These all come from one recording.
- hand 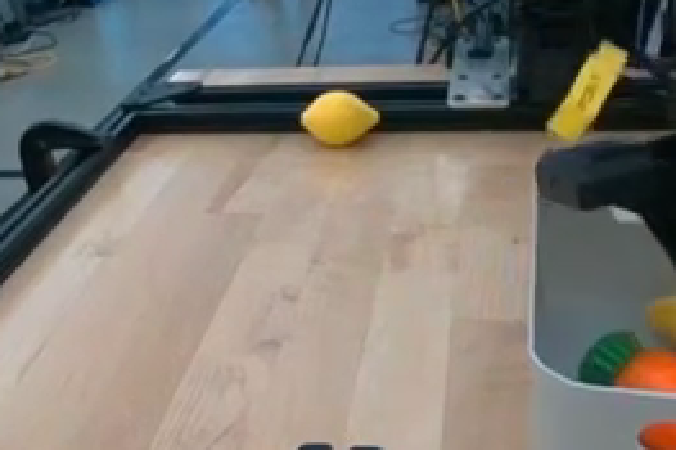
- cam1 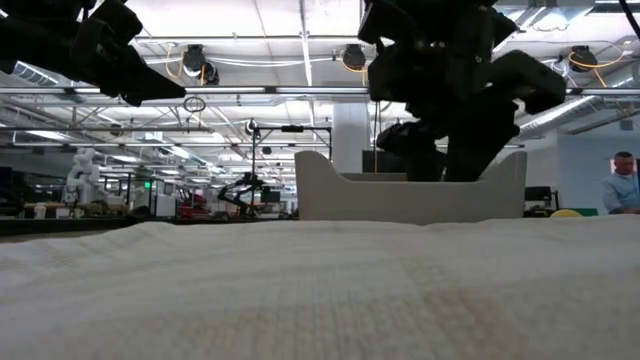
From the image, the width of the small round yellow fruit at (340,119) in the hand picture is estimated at 51 mm.
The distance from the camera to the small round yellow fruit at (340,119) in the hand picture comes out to 699 mm.
